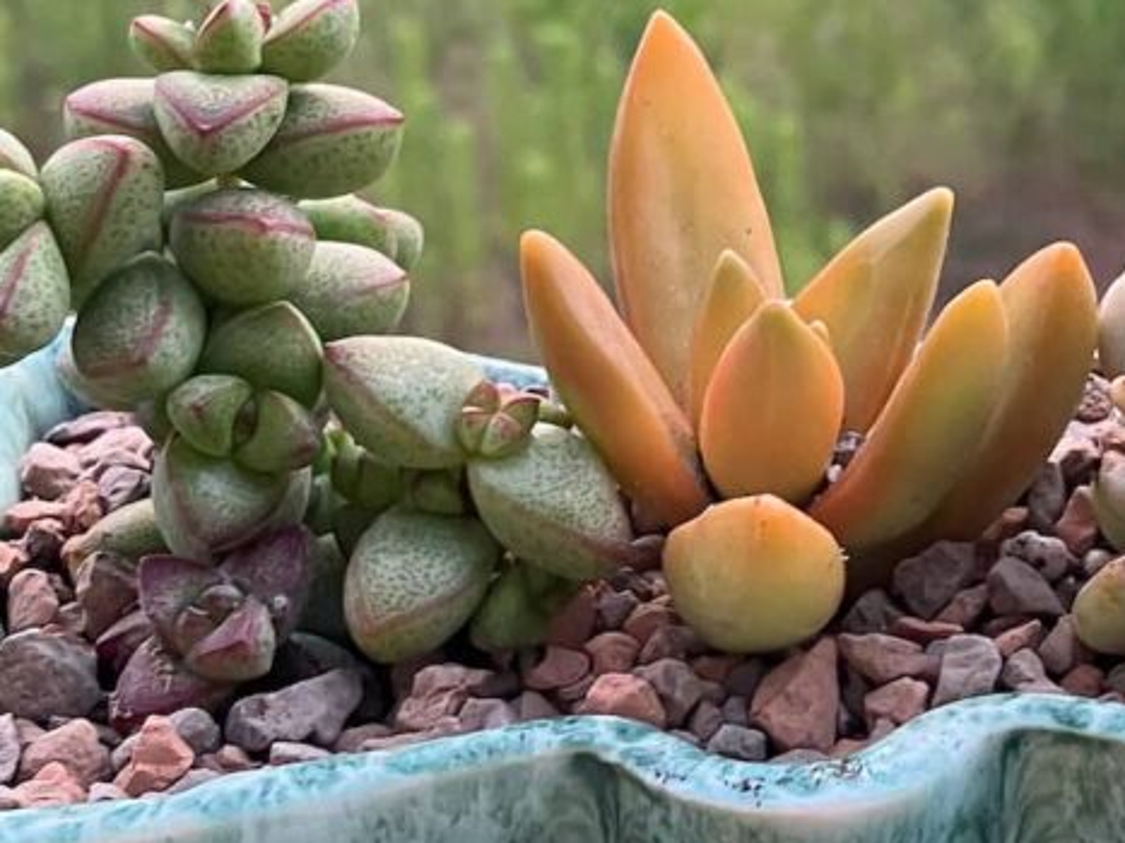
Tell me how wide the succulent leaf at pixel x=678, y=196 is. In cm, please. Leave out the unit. 1.4
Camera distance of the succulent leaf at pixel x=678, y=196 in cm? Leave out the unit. 37.4
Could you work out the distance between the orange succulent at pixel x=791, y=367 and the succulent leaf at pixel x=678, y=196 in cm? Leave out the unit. 3.6
